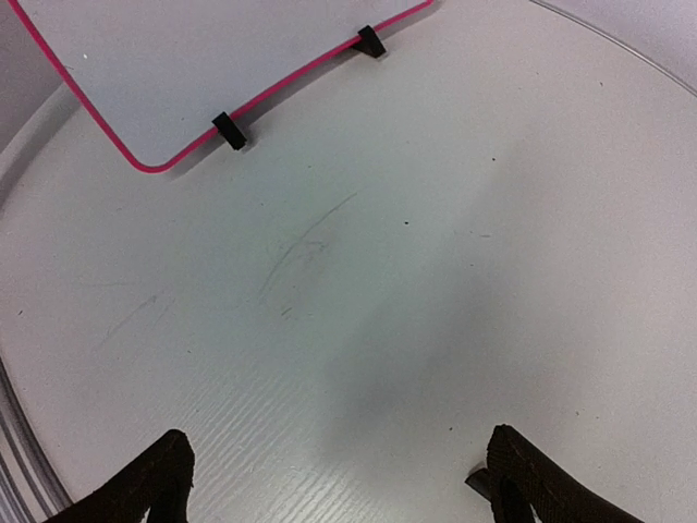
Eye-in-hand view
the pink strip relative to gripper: left 15.7 cm; up 3.3 cm; forward 22.1 cm
